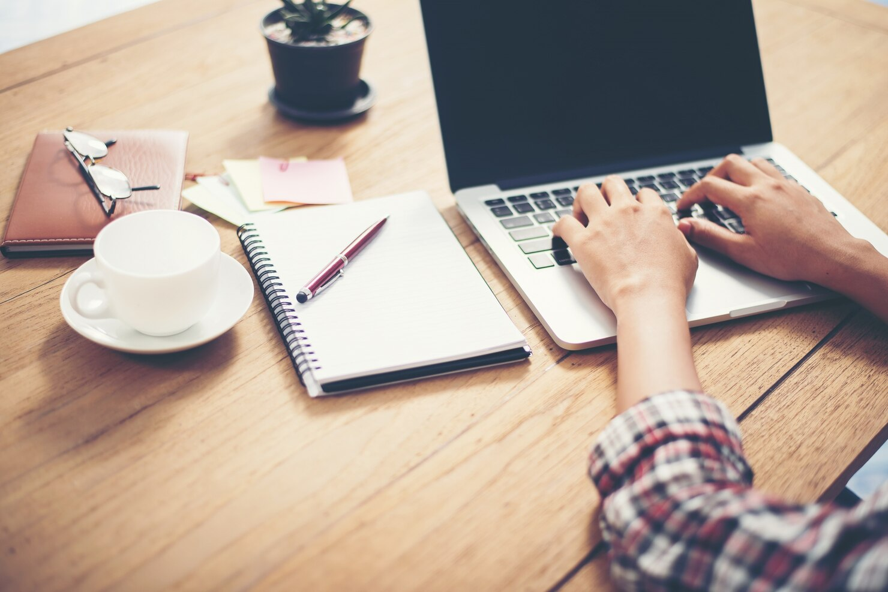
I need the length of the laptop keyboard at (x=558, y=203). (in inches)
10.1 in
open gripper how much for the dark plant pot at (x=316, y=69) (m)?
0.107 m
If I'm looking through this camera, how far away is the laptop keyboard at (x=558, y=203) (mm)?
760 mm
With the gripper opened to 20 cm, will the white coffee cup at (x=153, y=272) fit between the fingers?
yes
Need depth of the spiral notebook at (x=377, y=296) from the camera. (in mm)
654 mm
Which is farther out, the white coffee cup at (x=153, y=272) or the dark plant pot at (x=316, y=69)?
the dark plant pot
